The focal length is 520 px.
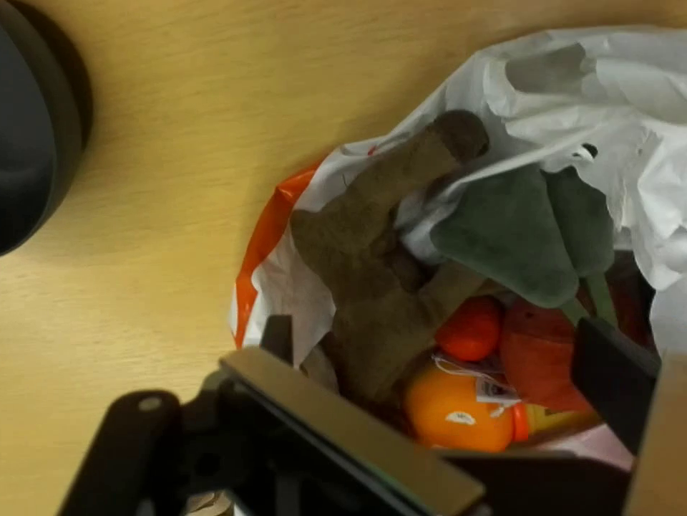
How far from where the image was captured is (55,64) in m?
0.293

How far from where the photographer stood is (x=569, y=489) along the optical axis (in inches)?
3.41

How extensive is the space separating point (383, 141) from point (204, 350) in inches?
8.59

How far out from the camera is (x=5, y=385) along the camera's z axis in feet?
1.493

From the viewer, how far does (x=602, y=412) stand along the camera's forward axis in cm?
14.5

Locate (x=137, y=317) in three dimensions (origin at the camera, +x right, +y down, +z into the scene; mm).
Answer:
(-159, 45, 401)

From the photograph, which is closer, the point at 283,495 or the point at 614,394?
the point at 283,495

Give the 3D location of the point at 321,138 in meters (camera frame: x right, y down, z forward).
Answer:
(-0.014, -0.073, 0.323)

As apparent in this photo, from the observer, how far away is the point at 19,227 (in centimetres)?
35.1

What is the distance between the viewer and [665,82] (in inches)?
8.07

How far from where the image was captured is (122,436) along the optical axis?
9.3 centimetres

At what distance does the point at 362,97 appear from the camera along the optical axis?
0.310 metres

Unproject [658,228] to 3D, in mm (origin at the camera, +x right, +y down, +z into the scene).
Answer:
(123, -12, 208)

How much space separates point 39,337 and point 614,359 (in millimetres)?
431

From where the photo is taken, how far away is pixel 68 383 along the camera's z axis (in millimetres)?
442

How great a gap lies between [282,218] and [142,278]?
0.460 feet

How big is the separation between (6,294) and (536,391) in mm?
396

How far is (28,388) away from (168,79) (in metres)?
0.306

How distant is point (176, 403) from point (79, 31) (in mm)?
297

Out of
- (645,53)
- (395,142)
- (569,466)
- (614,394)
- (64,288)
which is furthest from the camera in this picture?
(64,288)

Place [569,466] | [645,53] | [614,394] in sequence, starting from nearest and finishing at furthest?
1. [569,466]
2. [614,394]
3. [645,53]

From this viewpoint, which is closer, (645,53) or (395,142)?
(645,53)
